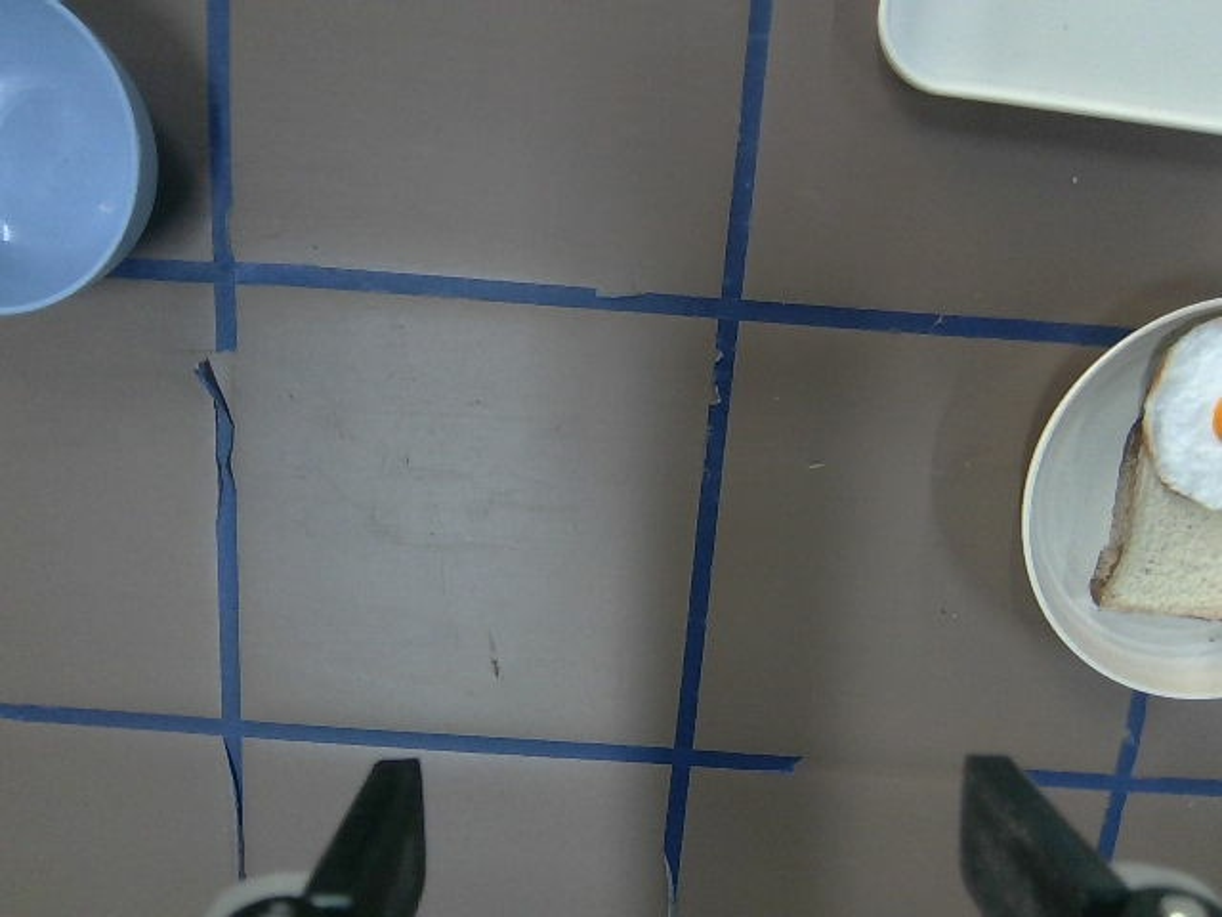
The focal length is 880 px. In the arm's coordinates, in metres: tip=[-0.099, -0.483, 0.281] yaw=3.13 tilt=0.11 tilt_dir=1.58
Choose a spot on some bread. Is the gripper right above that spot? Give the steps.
Bread: pixel (1159, 562)
Where the gripper would land: (639, 454)
Gap right in the image ~ 0.255 m
Gap up in the image ~ -0.054 m
Image right, in the arm's axes = (cos(yaw), sin(yaw)) = (cos(3.13), sin(3.13)) = (-1.000, 0.012)
Image up, in the arm's axes = (-sin(yaw), cos(yaw)) = (-0.012, -1.000)
Move = gap right * image right + gap up * image up = 0.255 * (-1.000, 0.012) + (-0.054) * (-0.012, -1.000) = (-0.254, 0.057) m
New position = tip + move = (-0.099, -0.483) + (-0.254, 0.057) = (-0.353, -0.426) m
Distance to move = sqrt((-0.254)**2 + 0.057**2) = 0.260 m
Lined up (within 0.02 m)? 0.260 >= 0.02, so no
